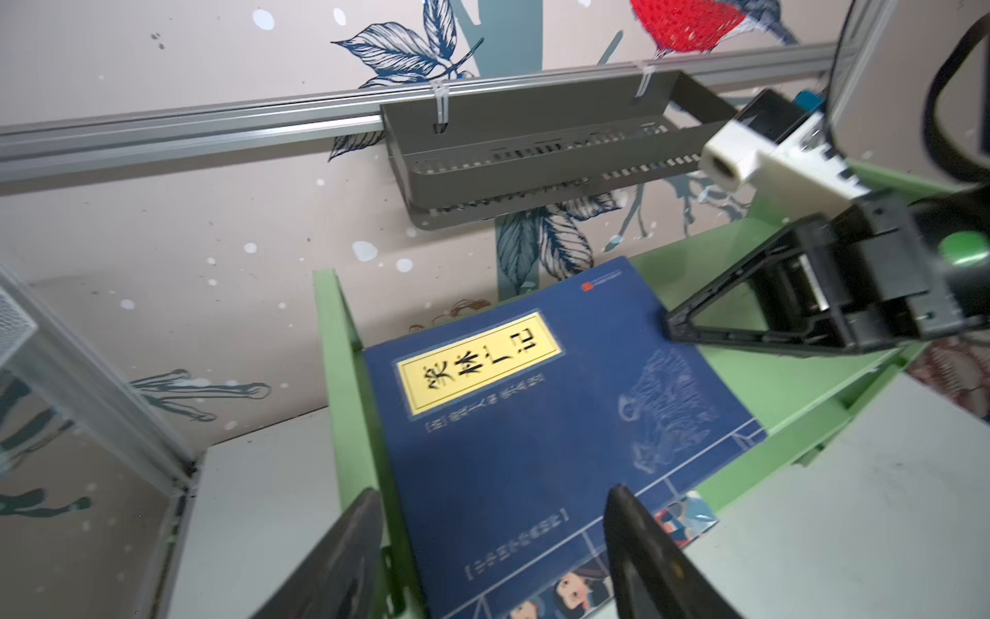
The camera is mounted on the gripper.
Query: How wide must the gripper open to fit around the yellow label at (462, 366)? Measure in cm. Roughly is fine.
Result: 3 cm, roughly.
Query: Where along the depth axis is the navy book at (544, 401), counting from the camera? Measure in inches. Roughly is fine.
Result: Depth: 8 in.
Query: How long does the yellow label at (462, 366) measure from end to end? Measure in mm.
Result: I make the yellow label at (462, 366) about 92 mm.
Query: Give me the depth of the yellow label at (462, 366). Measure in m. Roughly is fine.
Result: I'd estimate 0.20 m.
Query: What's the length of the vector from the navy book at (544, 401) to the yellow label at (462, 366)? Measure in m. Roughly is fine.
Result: Roughly 0.05 m.
